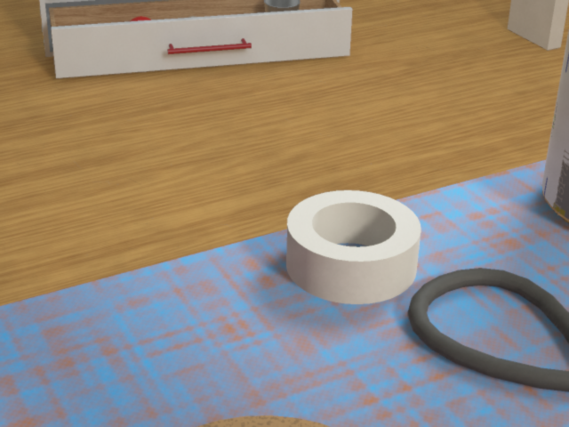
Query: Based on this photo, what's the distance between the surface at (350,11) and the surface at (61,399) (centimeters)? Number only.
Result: 182
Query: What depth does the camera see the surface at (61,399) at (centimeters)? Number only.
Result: 33
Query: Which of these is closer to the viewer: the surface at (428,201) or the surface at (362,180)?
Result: surface at (428,201)
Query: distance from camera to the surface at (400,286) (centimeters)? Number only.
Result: 39
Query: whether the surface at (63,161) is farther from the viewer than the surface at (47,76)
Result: No
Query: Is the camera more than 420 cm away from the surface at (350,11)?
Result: No
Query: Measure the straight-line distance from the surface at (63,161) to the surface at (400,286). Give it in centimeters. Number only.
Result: 142
